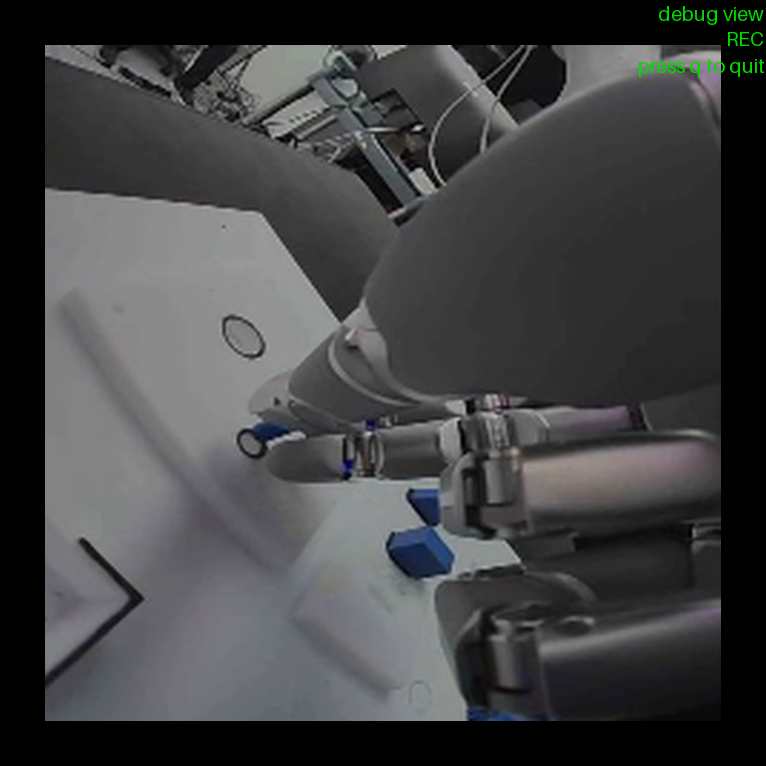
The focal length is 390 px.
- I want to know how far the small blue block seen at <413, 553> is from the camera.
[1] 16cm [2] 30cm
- 1
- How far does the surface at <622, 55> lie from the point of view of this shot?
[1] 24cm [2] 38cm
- 1
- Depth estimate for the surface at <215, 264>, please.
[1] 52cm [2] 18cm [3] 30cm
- 2
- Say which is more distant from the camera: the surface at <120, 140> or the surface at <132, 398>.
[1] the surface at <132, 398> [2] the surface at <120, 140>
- 2
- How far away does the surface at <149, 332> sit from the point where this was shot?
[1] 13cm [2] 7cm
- 1
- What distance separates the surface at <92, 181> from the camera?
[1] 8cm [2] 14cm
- 2
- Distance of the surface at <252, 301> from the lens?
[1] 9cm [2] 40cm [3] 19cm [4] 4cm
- 3
